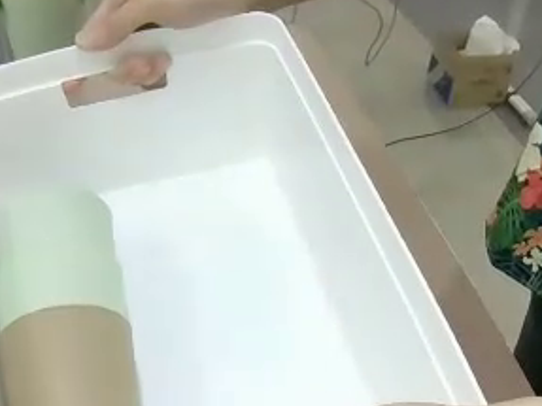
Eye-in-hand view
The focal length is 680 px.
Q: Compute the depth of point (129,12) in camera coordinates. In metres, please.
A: 0.48 m
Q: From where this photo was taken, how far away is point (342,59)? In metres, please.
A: 2.70 m
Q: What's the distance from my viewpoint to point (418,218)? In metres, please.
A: 0.76 m
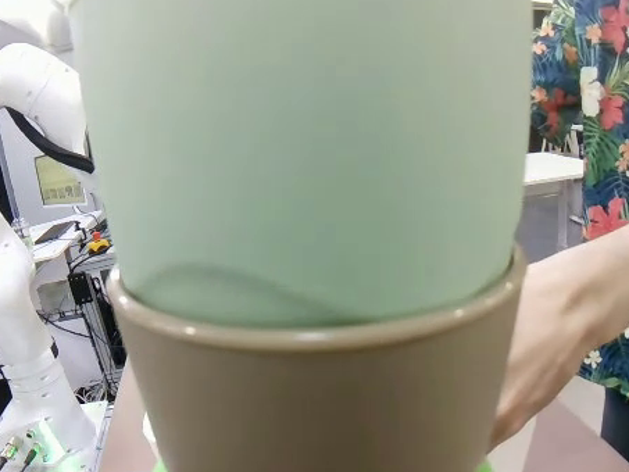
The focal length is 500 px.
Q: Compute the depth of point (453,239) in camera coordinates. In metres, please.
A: 0.06 m
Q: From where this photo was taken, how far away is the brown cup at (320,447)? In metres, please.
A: 0.07 m
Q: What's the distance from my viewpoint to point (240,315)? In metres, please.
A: 0.06 m
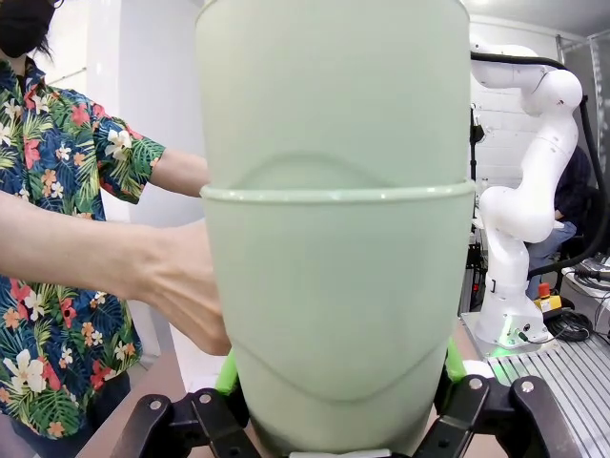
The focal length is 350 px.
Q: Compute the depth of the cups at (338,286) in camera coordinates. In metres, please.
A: 0.07 m
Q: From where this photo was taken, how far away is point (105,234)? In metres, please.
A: 0.25 m
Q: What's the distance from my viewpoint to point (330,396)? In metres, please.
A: 0.08 m
